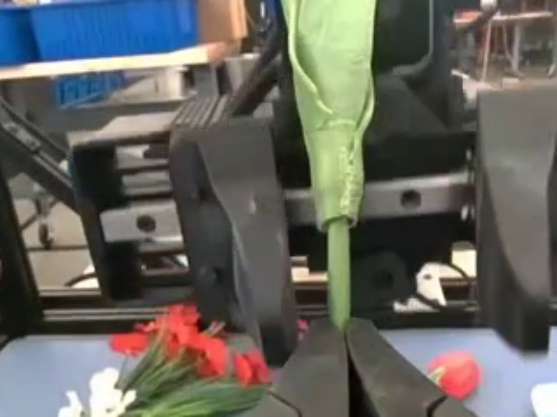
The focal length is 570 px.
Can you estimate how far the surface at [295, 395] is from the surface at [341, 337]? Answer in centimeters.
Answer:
2.4
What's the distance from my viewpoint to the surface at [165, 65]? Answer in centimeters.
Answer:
221.7
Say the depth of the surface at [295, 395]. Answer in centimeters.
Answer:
7.2
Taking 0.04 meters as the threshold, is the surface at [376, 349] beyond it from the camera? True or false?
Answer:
true
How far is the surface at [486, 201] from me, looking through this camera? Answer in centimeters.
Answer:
13.4
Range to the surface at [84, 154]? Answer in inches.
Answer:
6.5
